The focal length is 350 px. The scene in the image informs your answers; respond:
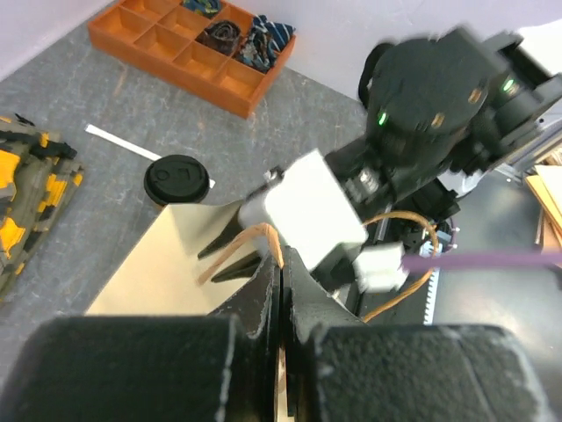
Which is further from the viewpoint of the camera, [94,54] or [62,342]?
[94,54]

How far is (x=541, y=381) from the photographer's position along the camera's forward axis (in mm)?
579

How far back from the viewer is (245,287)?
0.327 feet

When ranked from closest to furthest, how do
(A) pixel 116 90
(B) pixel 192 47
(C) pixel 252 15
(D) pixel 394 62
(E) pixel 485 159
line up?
(D) pixel 394 62, (E) pixel 485 159, (A) pixel 116 90, (B) pixel 192 47, (C) pixel 252 15

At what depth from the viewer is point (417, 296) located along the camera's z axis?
59.9cm

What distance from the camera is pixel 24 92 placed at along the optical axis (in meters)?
0.60

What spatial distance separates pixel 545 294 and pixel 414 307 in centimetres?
30.5

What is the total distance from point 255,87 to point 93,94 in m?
0.31

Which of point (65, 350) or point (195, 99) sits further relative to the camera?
point (195, 99)

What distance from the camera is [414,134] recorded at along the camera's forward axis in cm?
17.4

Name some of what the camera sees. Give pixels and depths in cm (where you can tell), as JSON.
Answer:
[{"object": "black lid", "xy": [179, 178], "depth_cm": 47.5}, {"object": "handle", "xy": [272, 236]}]

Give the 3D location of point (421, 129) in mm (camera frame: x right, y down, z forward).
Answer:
(66, -40, 168)

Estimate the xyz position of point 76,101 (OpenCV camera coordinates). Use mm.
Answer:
(-379, -200, 616)

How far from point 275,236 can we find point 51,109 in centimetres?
63.2

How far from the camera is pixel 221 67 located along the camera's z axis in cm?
69.2

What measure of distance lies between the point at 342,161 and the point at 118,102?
56.0 cm

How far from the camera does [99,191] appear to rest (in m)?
0.55

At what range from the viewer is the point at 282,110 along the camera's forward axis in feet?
2.41
